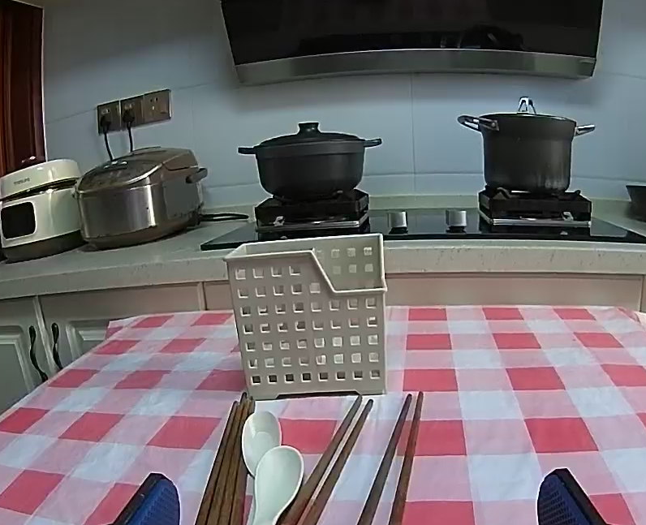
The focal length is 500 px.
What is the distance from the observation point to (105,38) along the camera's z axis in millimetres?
1367

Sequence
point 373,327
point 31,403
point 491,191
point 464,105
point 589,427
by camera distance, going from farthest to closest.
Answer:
point 464,105 > point 491,191 > point 31,403 > point 373,327 > point 589,427

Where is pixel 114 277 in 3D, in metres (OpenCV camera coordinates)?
(-0.374, 0.015, 0.845)

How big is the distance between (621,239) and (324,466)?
687 mm

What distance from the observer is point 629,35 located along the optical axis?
3.659ft

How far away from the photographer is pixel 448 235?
80.7 centimetres

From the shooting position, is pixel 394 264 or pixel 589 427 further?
pixel 394 264

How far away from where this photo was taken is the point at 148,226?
1.081m

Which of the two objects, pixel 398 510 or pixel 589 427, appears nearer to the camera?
pixel 398 510

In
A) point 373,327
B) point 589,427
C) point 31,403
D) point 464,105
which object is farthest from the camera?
point 464,105

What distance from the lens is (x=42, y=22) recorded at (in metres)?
1.383

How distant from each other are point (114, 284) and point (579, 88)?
1226mm

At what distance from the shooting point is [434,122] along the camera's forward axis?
1276 mm

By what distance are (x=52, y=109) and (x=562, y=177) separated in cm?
150.8

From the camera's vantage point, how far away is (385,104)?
1287 mm

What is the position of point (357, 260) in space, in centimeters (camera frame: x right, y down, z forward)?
(3.6, -0.2, 52.9)

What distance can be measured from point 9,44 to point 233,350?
4.842 ft

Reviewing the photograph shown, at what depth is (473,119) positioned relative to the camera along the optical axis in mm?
961

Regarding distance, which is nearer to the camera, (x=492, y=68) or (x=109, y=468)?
(x=109, y=468)

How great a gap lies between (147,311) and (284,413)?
0.492 m

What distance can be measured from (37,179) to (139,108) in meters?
0.406

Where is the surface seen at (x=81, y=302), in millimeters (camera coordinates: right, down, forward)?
(-464, 61, 884)

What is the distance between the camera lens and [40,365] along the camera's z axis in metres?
0.937
